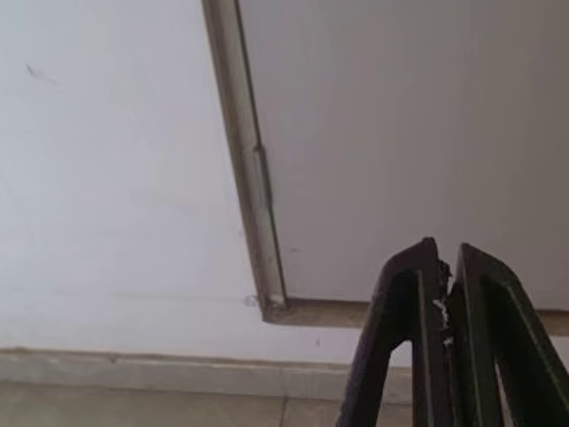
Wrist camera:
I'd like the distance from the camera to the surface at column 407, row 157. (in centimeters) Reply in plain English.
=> In this image, the depth of the surface at column 407, row 157 is roughly 116.7 centimeters.
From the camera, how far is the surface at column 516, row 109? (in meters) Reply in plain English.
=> From the viewpoint of this photo, the surface at column 516, row 109 is 1.087 meters away.
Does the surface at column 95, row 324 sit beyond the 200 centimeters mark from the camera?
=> no
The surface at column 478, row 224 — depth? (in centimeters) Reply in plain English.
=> From the lens, the surface at column 478, row 224 is about 122.1 centimeters away.
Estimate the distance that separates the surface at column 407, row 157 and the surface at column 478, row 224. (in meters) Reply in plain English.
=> Going straight from the surface at column 407, row 157 to the surface at column 478, row 224 covers 0.151 meters.
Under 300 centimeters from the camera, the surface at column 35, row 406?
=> yes
